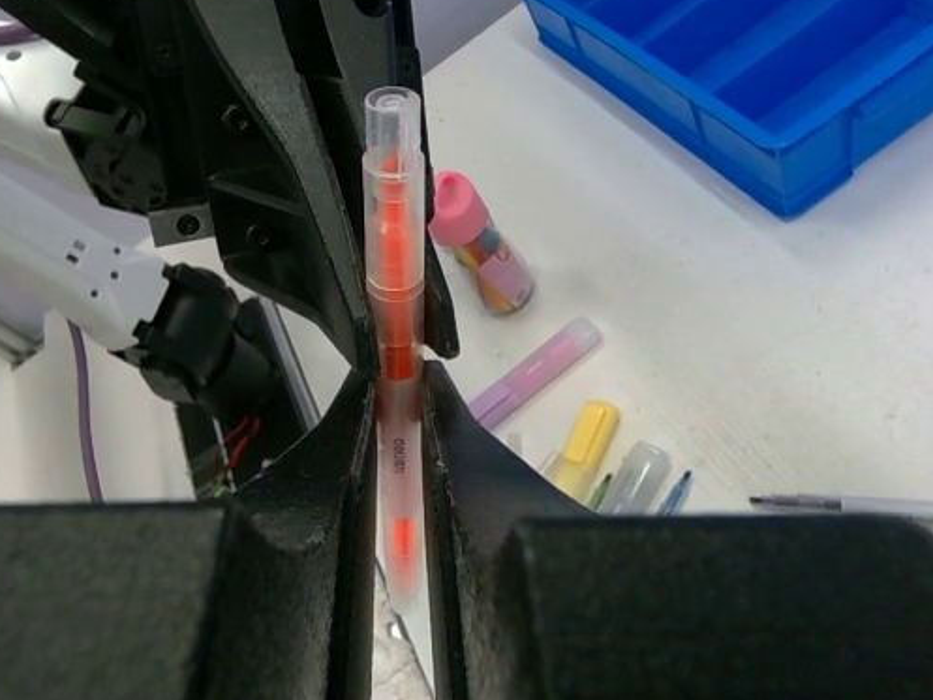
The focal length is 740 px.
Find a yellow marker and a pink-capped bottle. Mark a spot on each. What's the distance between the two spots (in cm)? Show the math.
Yellow marker: pixel (575, 471), depth ≈ 45.9 cm
Pink-capped bottle: pixel (462, 228), depth ≈ 48.6 cm
Difference across the image ≈ 16.8 cm
Depth difference = 48.6 - 45.9 = 2.7 cm
Total distance = √(difference across the image² + depth difference²) = √(16.8² + 2.7²) = 17.0 cm
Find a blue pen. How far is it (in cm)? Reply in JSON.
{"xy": [680, 486], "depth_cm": 43.0}
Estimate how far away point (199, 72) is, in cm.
17.0
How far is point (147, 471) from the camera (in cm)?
64.7
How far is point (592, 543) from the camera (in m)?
0.03
